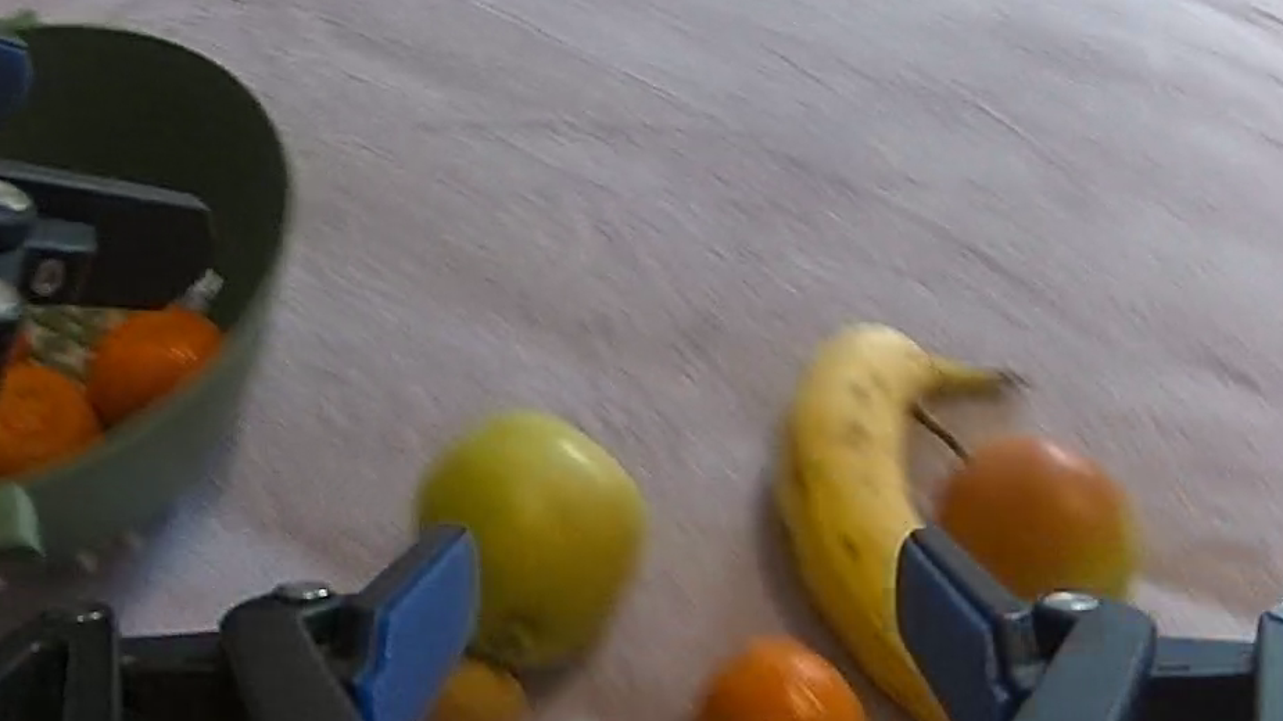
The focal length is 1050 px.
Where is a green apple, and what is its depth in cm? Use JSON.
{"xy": [530, 520], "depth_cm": 24.4}
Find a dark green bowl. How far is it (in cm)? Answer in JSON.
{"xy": [150, 113], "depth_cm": 31.8}
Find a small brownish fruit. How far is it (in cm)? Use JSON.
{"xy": [477, 707], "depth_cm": 23.6}
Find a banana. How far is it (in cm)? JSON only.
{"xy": [844, 490], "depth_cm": 28.5}
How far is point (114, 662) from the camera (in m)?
0.076
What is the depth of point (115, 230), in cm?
12.3
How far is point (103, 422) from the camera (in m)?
0.266
